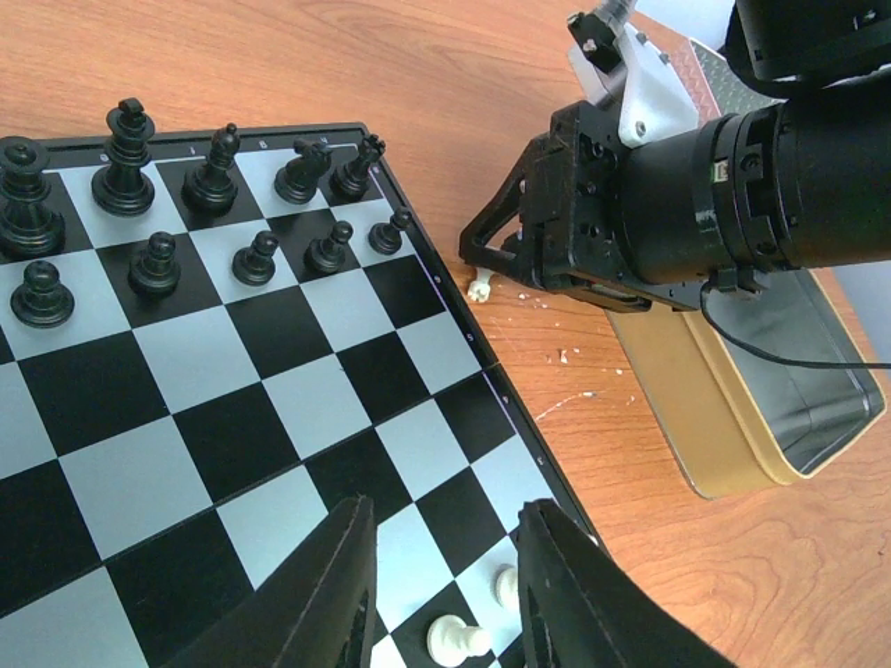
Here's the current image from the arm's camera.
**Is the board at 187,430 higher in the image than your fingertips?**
yes

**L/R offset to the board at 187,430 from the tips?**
8.3 cm left

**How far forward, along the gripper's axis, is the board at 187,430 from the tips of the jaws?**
7.1 cm

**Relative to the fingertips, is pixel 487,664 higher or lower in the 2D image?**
lower

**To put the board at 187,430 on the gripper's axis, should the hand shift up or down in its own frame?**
down

